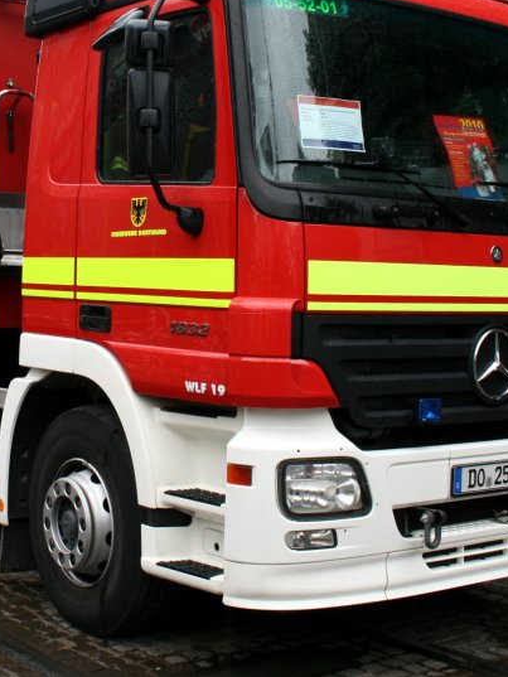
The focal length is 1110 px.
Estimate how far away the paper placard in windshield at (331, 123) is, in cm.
417.2
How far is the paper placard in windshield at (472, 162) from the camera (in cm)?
453.1
